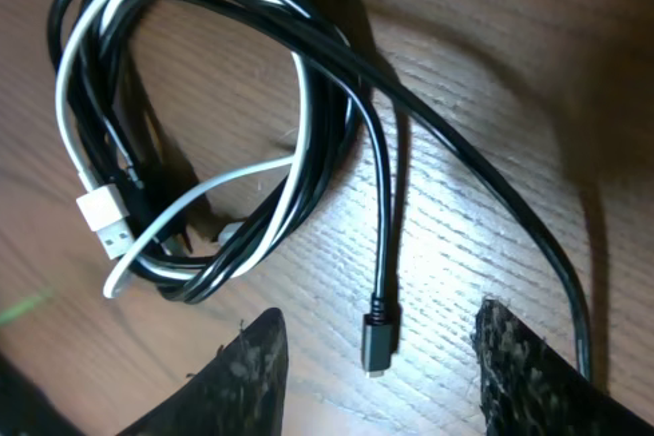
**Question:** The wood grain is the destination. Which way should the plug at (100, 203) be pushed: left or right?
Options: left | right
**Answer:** right

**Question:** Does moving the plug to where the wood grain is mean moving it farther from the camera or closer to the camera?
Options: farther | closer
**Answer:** closer

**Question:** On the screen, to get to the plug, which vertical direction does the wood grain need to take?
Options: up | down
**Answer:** down

